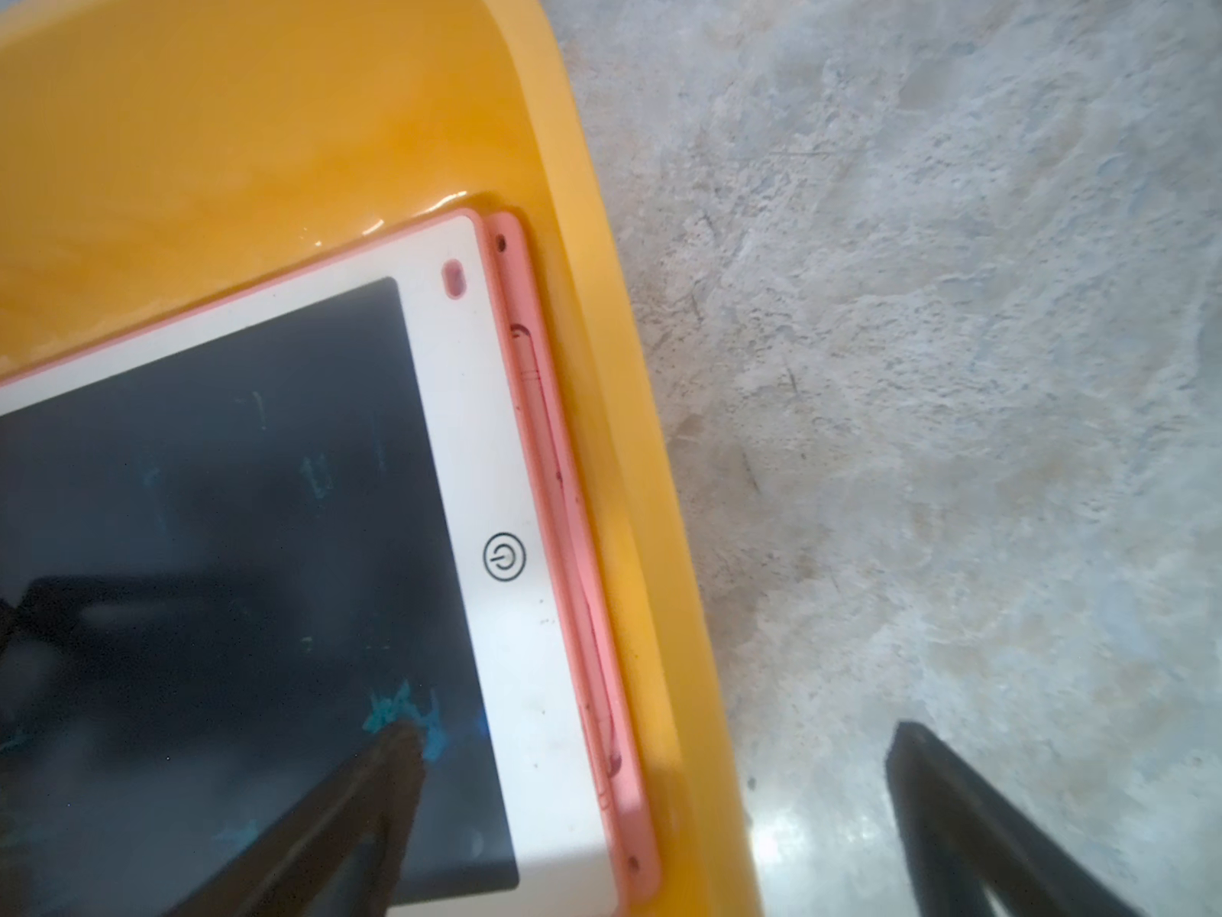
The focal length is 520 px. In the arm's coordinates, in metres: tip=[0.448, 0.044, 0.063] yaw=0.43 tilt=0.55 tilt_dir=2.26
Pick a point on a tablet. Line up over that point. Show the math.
Tablet: pixel (272, 469)
Spot straight below the gripper: (697, 656)
Gap right in the picture ≈ -0.115 m
Gap up in the picture ≈ 0.049 m
Picture right, in the arm's axes = (cos(yaw), sin(yaw)) = (cos(0.43), sin(0.43)) = (0.909, 0.417)
Picture up, in the arm's axes = (-sin(yaw), cos(yaw)) = (-0.417, 0.909)
Move = gap right · picture right + gap up · picture up = -0.115 · (0.909, 0.417) + 0.049 · (-0.417, 0.909) = (-0.125, -0.003) m
New position = tip + move = (0.448, 0.044) + (-0.125, -0.003) = (0.323, 0.041) m
Length of the move = √((-0.125)² + (-0.003)²) = 0.125 m
Already lined up (within 0.02 m)? 0.125 ≥ 0.02, so no
